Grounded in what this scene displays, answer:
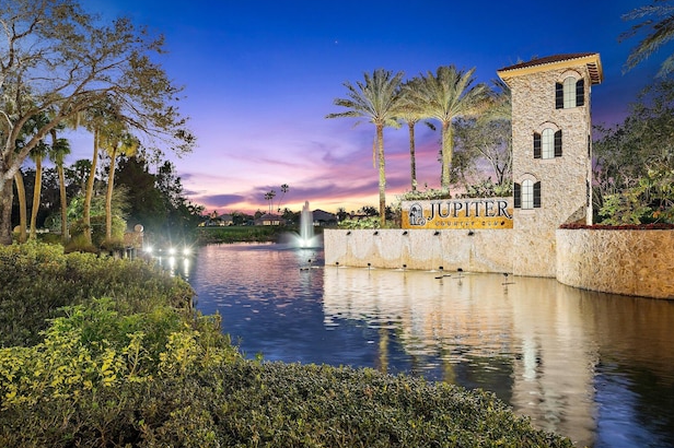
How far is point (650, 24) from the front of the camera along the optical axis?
77.3 feet

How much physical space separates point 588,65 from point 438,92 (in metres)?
11.8

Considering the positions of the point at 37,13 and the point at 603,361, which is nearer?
the point at 603,361

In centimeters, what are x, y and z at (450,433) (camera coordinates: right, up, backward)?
(77, -143, -381)

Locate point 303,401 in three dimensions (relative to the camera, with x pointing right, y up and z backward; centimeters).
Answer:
(-27, -143, -451)

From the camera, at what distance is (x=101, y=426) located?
4049mm

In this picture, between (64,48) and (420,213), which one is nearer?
(64,48)

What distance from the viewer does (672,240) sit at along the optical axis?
20039 mm

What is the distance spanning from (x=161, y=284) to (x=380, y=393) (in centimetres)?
1064

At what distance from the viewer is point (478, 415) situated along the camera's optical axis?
14.0 feet

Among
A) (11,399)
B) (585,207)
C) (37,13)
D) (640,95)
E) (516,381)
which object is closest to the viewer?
(11,399)

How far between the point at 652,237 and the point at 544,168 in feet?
28.8

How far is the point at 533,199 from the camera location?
94.5ft

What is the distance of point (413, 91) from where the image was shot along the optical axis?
38222 mm

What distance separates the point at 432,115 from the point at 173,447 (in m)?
37.2

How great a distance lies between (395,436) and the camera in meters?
3.85

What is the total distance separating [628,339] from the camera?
516 inches

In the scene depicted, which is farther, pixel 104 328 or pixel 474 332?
pixel 474 332

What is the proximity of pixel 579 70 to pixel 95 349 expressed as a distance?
1076 inches

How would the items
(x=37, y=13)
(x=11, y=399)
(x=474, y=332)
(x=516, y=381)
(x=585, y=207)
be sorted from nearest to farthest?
(x=11, y=399) → (x=516, y=381) → (x=474, y=332) → (x=37, y=13) → (x=585, y=207)

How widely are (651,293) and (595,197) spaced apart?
37135 millimetres

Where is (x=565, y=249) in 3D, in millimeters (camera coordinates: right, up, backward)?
(10284, -1159, -25185)

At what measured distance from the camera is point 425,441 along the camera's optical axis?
3705 mm
